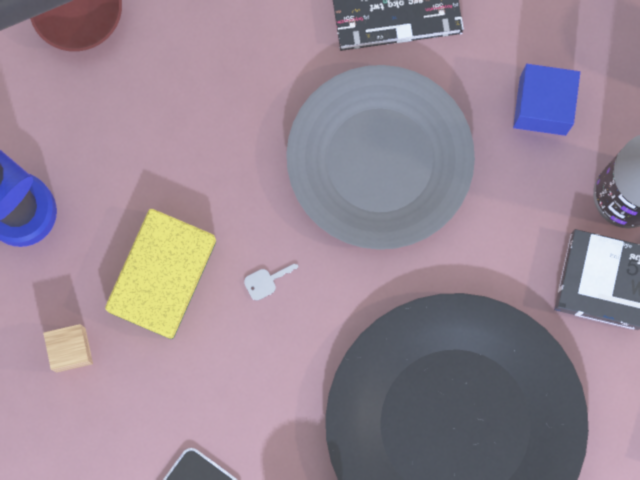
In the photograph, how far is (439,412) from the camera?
1.614 metres

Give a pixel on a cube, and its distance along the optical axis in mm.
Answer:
(68,348), 1589 mm

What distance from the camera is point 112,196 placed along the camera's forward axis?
1.650 meters

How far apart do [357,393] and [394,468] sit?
0.265 feet

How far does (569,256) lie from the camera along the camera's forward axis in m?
1.615

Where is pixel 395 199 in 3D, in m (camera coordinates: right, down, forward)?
(0.075, -0.040, 1.646)

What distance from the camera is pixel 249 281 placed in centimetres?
163.3

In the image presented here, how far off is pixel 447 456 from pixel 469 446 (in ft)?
0.077

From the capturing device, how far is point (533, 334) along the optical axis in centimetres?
161.2

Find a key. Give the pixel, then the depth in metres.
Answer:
[264, 282], 1.633 metres

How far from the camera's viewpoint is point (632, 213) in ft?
5.153

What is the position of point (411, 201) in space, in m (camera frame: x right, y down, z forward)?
(0.091, -0.038, 1.646)

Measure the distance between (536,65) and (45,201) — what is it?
19.57 inches

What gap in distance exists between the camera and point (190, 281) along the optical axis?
1607mm

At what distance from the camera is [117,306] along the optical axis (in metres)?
1.603

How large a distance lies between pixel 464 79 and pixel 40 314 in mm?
484
